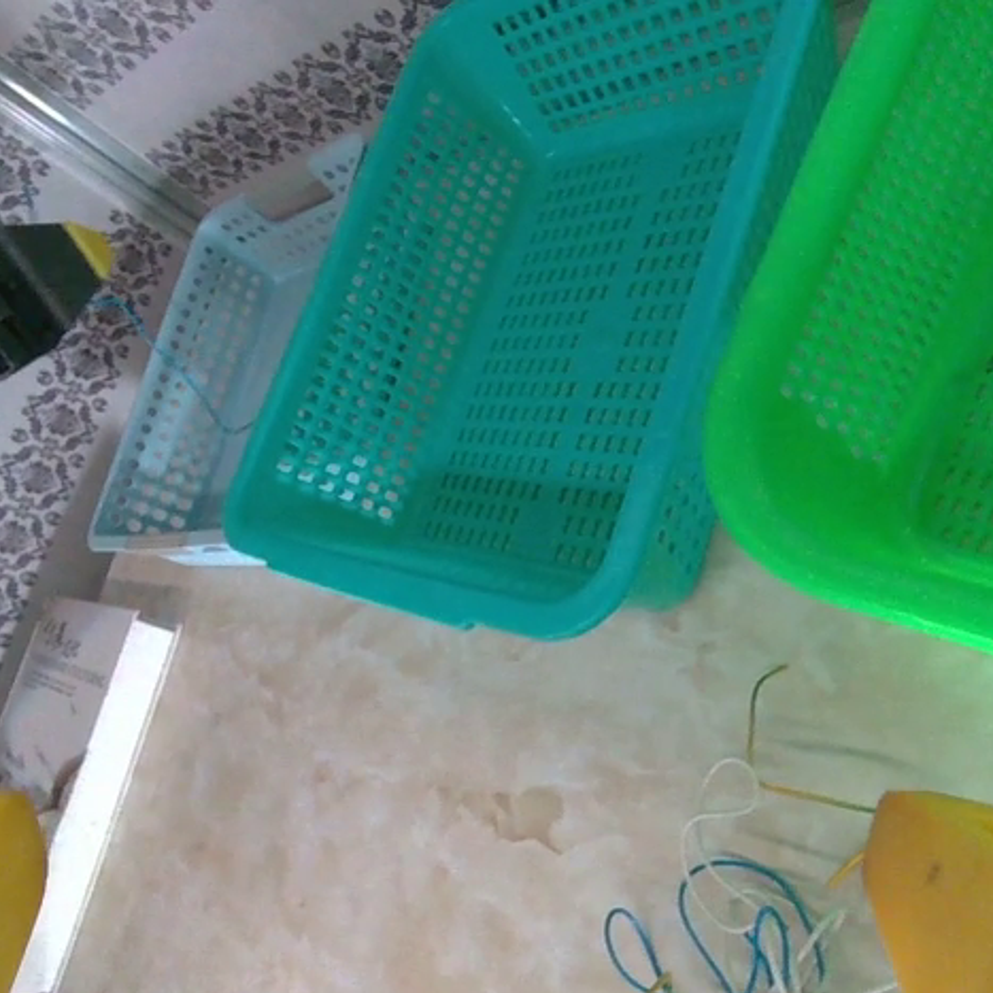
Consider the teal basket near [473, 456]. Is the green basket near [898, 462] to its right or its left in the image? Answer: right
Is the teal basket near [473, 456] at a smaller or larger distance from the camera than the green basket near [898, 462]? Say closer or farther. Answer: farther
